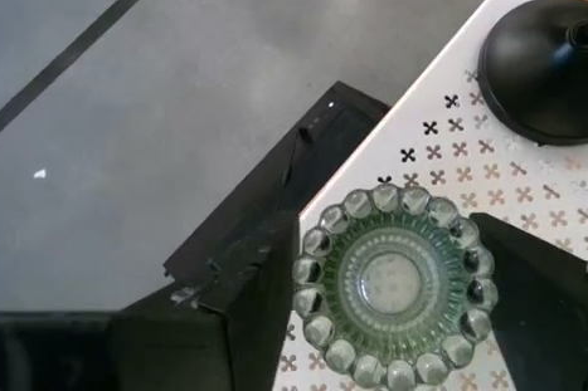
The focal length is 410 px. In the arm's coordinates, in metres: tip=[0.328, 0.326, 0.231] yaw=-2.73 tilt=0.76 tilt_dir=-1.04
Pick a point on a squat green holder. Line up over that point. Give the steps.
Squat green holder: at (395, 284)
Where the gripper would land: (386, 241)
Offset right in the picture ≈ 0.003 m
Offset up in the picture ≈ -0.014 m
Picture right, in the arm's axes = (cos(yaw), sin(yaw)) = (cos(-2.73), sin(-2.73)) = (-0.916, -0.400)
Picture up, in the arm's axes = (-sin(yaw), cos(yaw)) = (0.400, -0.916)
Move = offset right × picture right + offset up × picture up = 0.003 × (-0.916, -0.400) + (-0.014) × (0.400, -0.916) = (-0.008, 0.012) m
Target = tip + move = (0.328, 0.326) + (-0.008, 0.012) = (0.320, 0.338) m
Distance to move = √((-0.008)² + 0.012²) = 0.014 m
Lined up before the move (within 0.02 m)? 0.014 < 0.02, so yes
